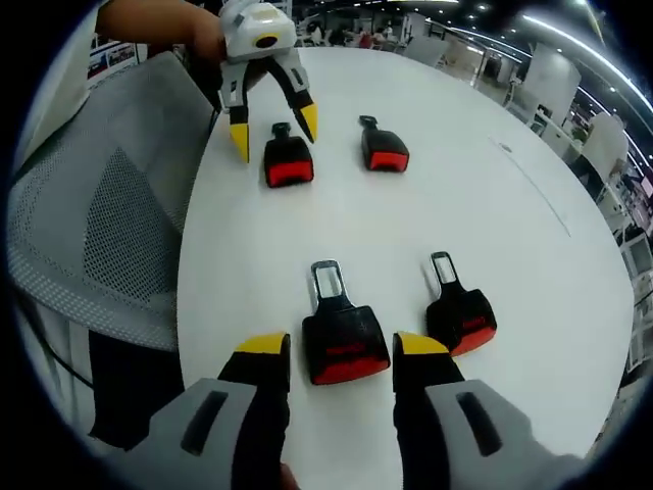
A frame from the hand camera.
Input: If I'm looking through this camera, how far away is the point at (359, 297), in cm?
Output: The camera is 16.5 cm from the point at (359, 297).
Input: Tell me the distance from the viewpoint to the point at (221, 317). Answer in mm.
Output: Estimated at 145 mm.
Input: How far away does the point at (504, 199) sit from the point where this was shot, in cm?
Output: Looks like 26.7 cm.
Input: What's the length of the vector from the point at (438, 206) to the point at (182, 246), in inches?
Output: 11.1 in
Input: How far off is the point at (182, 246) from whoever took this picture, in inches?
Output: It's 6.9 in away.
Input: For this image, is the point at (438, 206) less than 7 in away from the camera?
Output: nope
